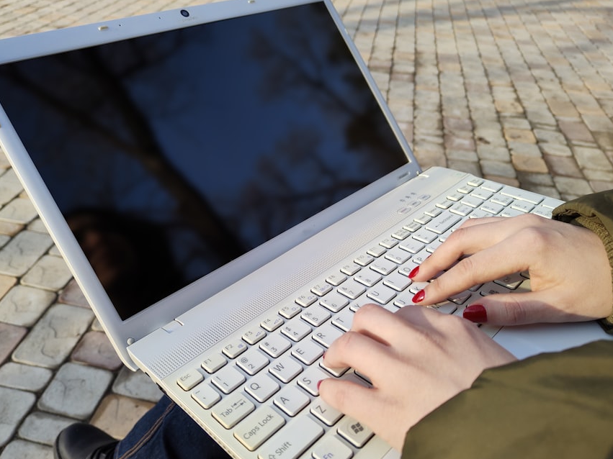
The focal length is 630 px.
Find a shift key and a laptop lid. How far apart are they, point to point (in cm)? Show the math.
Shift key: pixel (289, 443), depth ≈ 37.3 cm
Laptop lid: pixel (187, 142), depth ≈ 47.4 cm
Difference in the image plane ≈ 20.8 cm
Depth difference = 47.4 − 37.3 = 10.1 cm
Total distance = √(difference in the image plane² + depth difference²) = √(20.8² + 10.1²) = 23.1 cm
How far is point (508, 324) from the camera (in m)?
0.435
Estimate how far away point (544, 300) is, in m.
0.435
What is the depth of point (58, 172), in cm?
41.6
